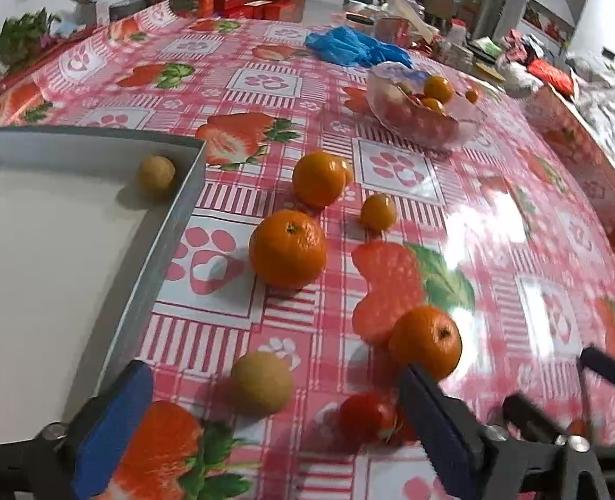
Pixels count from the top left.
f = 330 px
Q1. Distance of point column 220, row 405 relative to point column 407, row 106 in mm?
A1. around 264 mm

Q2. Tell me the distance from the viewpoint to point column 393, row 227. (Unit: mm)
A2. around 213 mm

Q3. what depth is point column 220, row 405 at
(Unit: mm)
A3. around 125 mm

